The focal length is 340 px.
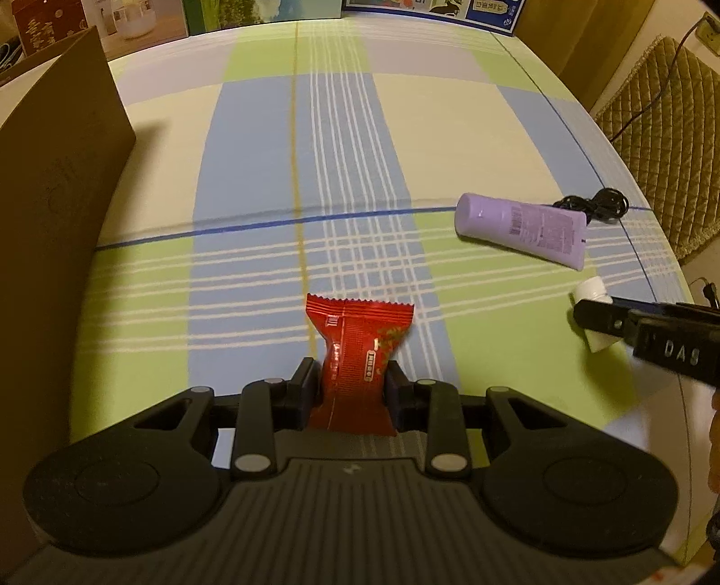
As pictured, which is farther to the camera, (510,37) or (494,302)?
(510,37)

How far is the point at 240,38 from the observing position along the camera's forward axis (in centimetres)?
30.4

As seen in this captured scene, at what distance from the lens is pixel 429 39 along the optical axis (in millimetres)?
334

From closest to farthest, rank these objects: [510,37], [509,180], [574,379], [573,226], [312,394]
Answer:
[312,394], [574,379], [573,226], [509,180], [510,37]

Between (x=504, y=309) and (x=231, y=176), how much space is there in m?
0.20

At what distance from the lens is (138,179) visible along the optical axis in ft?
0.69

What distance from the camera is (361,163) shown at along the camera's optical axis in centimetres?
22.9

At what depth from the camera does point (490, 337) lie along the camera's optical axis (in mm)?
184

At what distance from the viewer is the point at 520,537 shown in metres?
0.04

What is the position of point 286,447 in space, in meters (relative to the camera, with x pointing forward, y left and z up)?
(0.149, 0.032, -0.080)

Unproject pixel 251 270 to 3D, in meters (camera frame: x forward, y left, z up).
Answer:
(0.188, 0.058, 0.008)

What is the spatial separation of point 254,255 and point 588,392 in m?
0.23

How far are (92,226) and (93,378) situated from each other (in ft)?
0.34

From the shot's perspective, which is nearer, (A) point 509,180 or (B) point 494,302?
(B) point 494,302

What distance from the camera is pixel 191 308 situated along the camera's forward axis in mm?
175

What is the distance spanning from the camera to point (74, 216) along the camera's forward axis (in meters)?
0.15

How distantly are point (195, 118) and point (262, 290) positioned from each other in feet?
0.58

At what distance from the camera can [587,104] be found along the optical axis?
0.65m

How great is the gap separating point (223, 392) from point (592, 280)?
0.23m

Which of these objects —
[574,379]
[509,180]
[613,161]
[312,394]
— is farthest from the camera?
[613,161]

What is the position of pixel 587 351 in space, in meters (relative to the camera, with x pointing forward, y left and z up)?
(0.185, -0.162, -0.046)

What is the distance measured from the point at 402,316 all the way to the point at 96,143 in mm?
228

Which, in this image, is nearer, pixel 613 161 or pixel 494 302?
pixel 494 302
